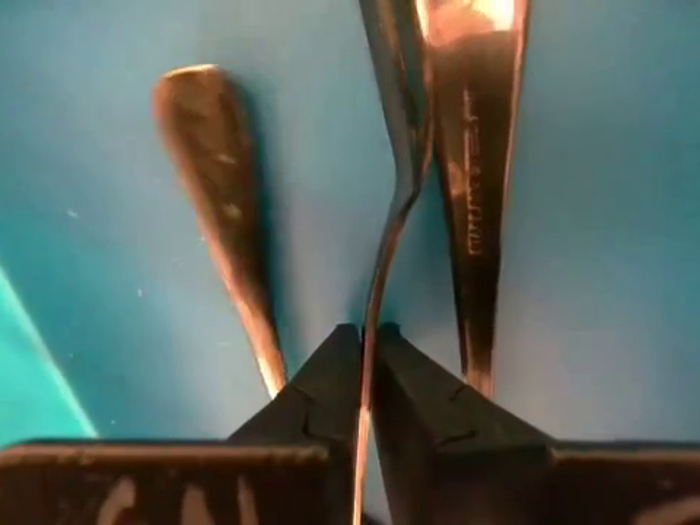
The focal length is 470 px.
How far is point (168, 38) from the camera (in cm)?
9.0
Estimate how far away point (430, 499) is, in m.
0.061
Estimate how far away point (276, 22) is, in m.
0.084
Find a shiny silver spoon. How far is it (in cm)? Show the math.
Location: (197, 101)
Endpoints: (184, 68), (275, 327)
Span in the image = sqrt((275 - 184)**2 + (327 - 68)**2) = 275 px
True span ~ 5.7 cm
Distance = focal length * true span / span in the image = 470 * 5.7 / 275 = 9.7 cm
